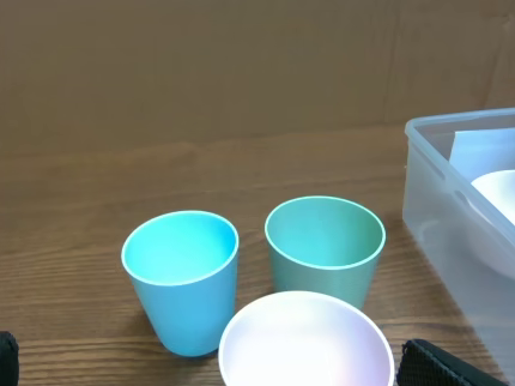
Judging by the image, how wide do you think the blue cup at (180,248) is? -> about 6.4 cm
